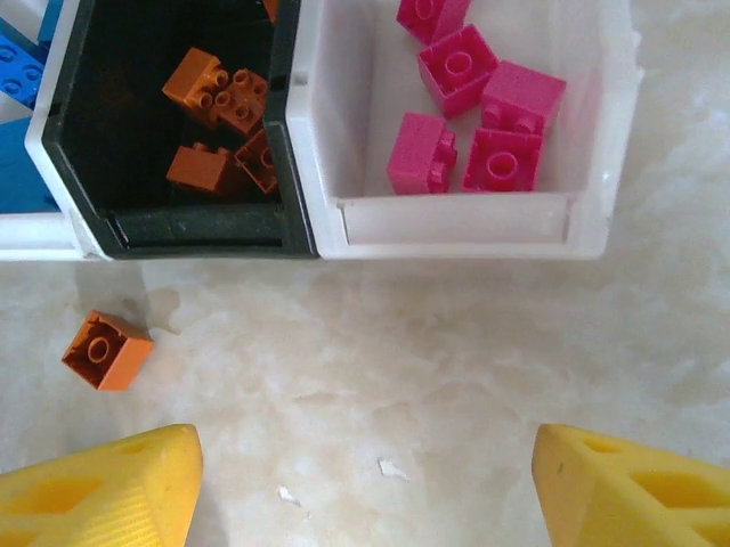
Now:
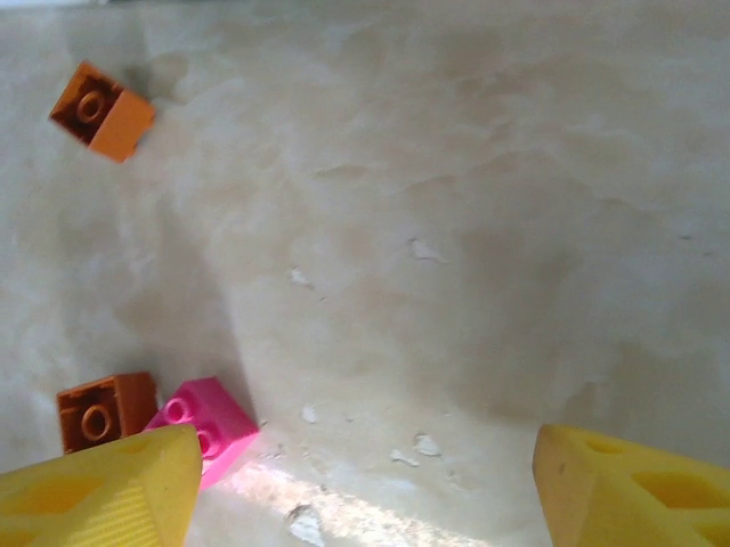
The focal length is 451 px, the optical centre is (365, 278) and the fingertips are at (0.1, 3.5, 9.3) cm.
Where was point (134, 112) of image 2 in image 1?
[136, 351]
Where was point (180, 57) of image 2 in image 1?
[173, 291]
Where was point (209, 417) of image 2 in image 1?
out of view
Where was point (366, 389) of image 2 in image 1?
out of view
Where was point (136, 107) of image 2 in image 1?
[138, 345]
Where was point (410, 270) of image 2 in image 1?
[381, 487]
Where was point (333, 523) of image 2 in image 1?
out of view
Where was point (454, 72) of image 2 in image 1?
[402, 312]
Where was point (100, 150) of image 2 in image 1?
[108, 389]
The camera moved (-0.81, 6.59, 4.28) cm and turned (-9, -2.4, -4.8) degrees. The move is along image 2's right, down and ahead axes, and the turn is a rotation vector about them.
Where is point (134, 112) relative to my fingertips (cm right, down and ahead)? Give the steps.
Same point in image 1: (136, 351)
Lens distortion: small
With the camera's turn undone = (136, 351) rotated by (9, 2.4, 4.8) degrees = (159, 261)
Parallax in y = 261 - 112 = 149 px
Pixels from centre = 261 - 278 = -17 px
Depth = (focal length * move down - pixels from centre * move ahead) / parallax = (451 * 6.59 - (-17) * 4.28) / 149 = (2972.09 - (-72.76)) / 149 = 3044.85 / 149 = 20.4 cm
Right of the camera ≈ -10.6 cm
Down from the camera ≈ -7.6 cm
Offset = (right, down, depth) - fingertips = (-10.6, -7.6, 20.4) - (0.1, 3.5, 9.3) = (-10.7, -11.1, 11.1) cm
Between the fingers? no
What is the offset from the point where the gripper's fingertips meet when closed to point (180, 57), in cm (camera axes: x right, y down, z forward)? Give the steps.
Same point in image 1: (173, 291)
Lens distortion: small
With the camera's turn undone = (173, 291) rotated by (9, 2.4, 4.8) degrees = (196, 205)
Parallax in y = 205 - 57 = 148 px
Pixels from centre = 205 - 278 = -73 px
Depth = (focal length * move down - pixels from centre * move ahead) / parallax = (451 * 6.59 - (-73) * 4.28) / 148 = (2972.09 - (-312.44)) / 148 = 3284.53 / 148 = 22.2 cm
Right of the camera ≈ -9.2 cm
Down from the camera ≈ -11.0 cm
Offset = (right, down, depth) - fingertips = (-9.2, -11.0, 22.2) - (0.1, 3.5, 9.3) = (-9.3, -14.5, 12.9) cm
Between the fingers? no
